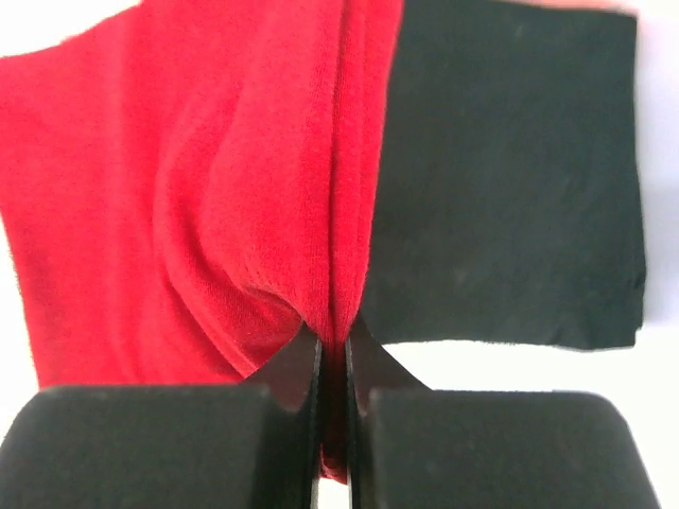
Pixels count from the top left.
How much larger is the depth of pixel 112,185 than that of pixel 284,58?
approximately 4.6 centimeters
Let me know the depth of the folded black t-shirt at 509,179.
approximately 25.6 centimeters
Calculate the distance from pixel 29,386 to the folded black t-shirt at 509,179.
approximately 31.4 centimeters
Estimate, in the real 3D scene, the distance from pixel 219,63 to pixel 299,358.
approximately 14.6 centimeters
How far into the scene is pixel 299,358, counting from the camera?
approximately 9.3 centimeters
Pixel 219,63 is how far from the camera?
approximately 18.1 centimeters
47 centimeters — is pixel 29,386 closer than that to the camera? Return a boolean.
true
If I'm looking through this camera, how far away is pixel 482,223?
approximately 25.3 centimeters
